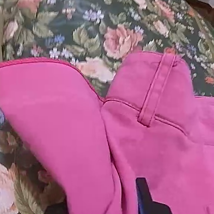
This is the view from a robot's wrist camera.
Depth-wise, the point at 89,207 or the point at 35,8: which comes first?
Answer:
That's the point at 89,207.
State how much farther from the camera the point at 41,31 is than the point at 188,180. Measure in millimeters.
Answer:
The point at 41,31 is farther by 157mm.
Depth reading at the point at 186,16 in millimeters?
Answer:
Estimated at 450mm.
